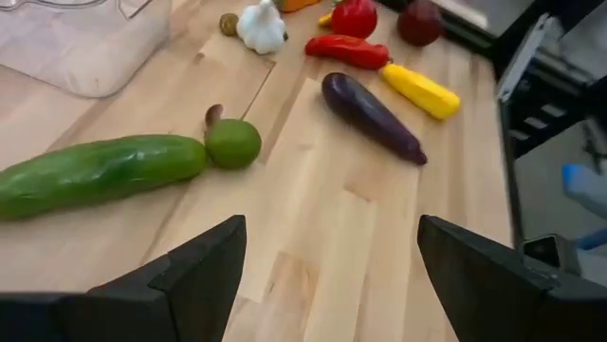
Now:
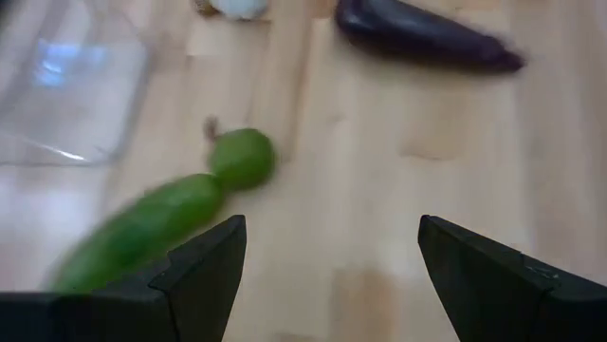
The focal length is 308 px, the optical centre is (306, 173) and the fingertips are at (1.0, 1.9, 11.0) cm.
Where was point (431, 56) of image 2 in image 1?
[375, 134]
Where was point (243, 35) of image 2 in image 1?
[251, 61]
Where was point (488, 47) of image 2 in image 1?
[412, 143]
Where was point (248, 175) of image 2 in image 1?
[236, 156]
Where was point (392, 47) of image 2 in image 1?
[354, 116]
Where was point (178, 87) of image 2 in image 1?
[183, 71]
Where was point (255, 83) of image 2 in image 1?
[251, 98]
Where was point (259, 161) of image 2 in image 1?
[248, 150]
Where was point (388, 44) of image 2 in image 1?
[352, 114]
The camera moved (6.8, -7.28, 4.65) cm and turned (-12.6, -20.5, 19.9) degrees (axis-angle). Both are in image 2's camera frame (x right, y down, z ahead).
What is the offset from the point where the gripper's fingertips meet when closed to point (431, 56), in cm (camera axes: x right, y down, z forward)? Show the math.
Match in image 1: (375, 134)
Lens distortion: small
With the camera's turn undone = (375, 134) rotated by (12.6, 20.5, -19.9) degrees = (478, 1)
Parallax in y = 1 - 56 = -55 px
Pixels from centre = 1 - 173 = -172 px
Depth = (focal length · move down - pixels from centre · move ahead) / parallax = (308 · (-7.28) - (-172) · 4.65) / (-55) = (-2242.24 - (-799.8)) / (-55) = -1442.44 / (-55) = 26.2 cm
Right of the camera = (x - centre x) · depth / focal length = (431 - 306) · 26.2 / 308 = 10.6 cm
Down from the camera = (y - centre y) · depth / focal length = (56 - 173) · 26.2 / 308 = -10.0 cm
Offset = (right, down, depth) - fingertips = (10.6, -10.0, 26.2) - (1.0, 1.9, 11.0) = (9.6, -11.9, 15.2) cm
Between the fingers? no
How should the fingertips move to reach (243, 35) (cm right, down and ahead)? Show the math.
Match in image 1: (251, 61)
Lens distortion: small
With the camera's turn undone = (251, 61) rotated by (12.6, 20.5, -19.9) degrees = (310, -10)
Parallax in x = 310 - 243 = 67 px
Pixels from centre = 310 - 306 = 4 px
Depth = (focal length · move right - pixels from centre · move ahead) / parallax = (308 · 6.8 - 4 · 4.65) / 67 = (2094.4 - 18.6) / 67 = 2075.8 / 67 = 31.0 cm
Right of the camera = (x - centre x) · depth / focal length = (243 - 306) · 31.0 / 308 = -6.3 cm
Down from the camera = (y - centre y) · depth / focal length = (35 - 173) · 31.0 / 308 = -13.9 cm
Offset = (right, down, depth) - fingertips = (-6.3, -13.9, 31.0) - (1.0, 1.9, 11.0) = (-7.3, -15.8, 20.0) cm
Between the fingers? no
